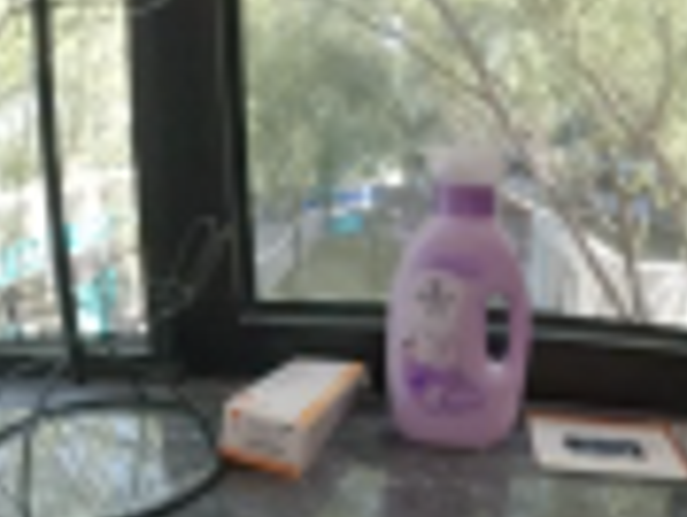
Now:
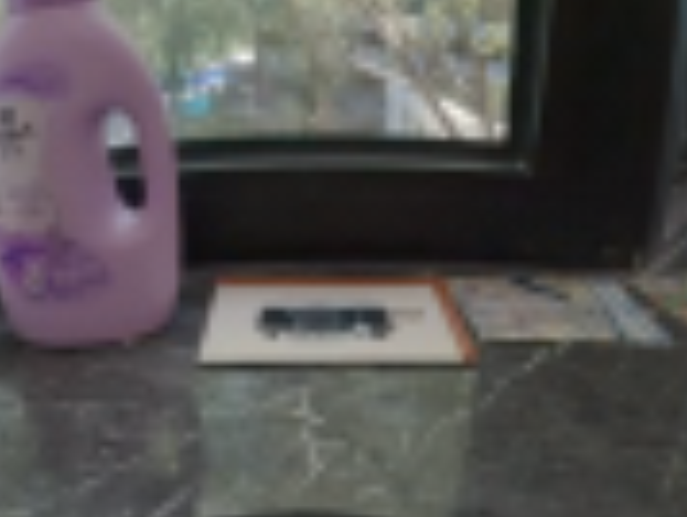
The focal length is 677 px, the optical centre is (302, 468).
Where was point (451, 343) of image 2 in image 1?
[681, 468]
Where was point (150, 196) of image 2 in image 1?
[510, 352]
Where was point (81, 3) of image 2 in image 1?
[488, 218]
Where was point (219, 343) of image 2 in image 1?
[543, 456]
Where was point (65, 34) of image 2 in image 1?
[478, 238]
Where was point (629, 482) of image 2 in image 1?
out of view
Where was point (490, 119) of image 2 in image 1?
out of view
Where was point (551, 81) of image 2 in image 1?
out of view
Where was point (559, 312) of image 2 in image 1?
out of view
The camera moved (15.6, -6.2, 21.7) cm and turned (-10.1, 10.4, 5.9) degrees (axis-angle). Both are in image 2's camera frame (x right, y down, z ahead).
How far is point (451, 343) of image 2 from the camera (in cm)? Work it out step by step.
Match in image 1: (681, 468)
Lens distortion: too large to triangulate
Estimated depth ~ 39.5 cm
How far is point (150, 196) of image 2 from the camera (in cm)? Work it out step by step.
Match in image 1: (510, 352)
Lens distortion: too large to triangulate
Estimated depth ~ 36.8 cm
